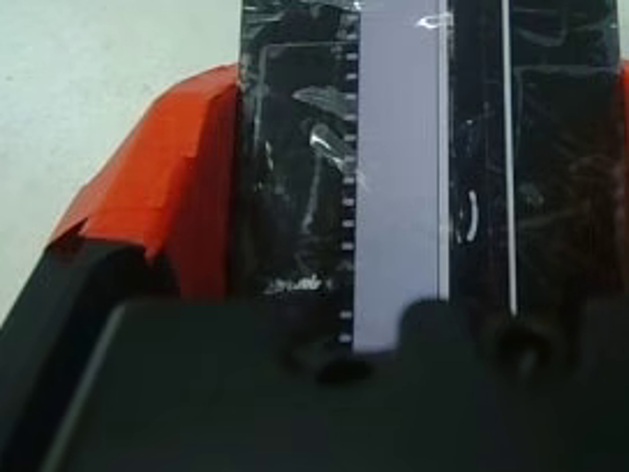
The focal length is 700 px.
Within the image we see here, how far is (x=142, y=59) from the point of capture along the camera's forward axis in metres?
0.15

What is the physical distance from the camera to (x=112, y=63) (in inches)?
5.72

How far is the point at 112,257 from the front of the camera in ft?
0.28

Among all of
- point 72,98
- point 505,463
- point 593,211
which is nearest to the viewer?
point 505,463

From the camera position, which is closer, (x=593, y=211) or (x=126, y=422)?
(x=126, y=422)

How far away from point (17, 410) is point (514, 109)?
0.07 meters

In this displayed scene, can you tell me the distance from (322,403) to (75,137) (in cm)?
10.1

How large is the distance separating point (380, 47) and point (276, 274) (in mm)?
38

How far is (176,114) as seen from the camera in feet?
0.35

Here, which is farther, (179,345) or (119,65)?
(119,65)

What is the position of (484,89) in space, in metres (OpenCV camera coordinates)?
(0.026, -0.022, 0.102)

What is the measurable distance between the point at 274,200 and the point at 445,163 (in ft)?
0.09

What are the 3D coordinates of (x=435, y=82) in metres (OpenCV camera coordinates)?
(0.018, -0.023, 0.103)

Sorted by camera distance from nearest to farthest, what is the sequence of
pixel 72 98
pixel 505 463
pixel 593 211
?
pixel 505 463 < pixel 593 211 < pixel 72 98

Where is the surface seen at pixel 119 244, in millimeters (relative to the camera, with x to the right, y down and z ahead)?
(-22, 1, 85)

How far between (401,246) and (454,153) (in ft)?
0.05

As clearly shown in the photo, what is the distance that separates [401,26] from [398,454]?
7.4 cm

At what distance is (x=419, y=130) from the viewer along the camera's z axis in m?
0.10

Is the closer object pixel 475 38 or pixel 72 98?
pixel 475 38

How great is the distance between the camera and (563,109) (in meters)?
0.10

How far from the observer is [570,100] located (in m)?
0.10

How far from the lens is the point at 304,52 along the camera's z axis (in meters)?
0.11

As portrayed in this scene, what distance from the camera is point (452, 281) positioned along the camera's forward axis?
0.10 metres
